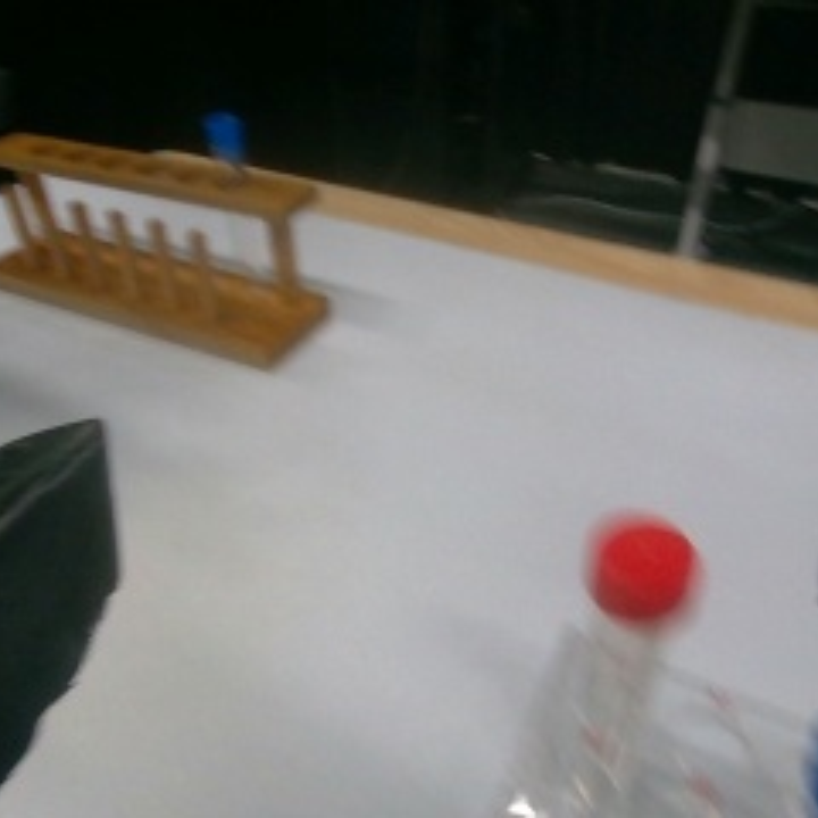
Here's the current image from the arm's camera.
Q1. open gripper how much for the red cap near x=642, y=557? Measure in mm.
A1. 19mm

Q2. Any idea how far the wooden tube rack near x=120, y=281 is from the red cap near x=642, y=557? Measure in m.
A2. 0.412m

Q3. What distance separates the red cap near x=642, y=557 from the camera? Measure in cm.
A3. 14.5cm

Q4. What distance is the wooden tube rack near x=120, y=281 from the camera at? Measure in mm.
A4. 473mm

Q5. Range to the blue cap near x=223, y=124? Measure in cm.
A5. 39.0cm

